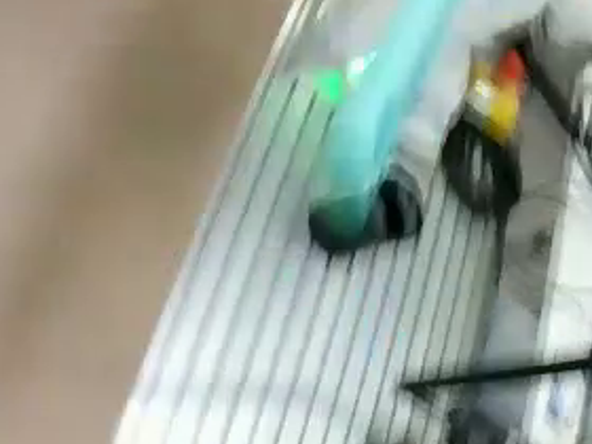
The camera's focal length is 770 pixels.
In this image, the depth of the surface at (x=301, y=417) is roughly 779 mm.
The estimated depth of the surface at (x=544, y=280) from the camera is 976 mm.
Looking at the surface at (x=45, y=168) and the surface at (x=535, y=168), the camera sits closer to the surface at (x=45, y=168).
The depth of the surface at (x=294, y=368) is 789 mm.
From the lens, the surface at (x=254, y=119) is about 821 mm away.
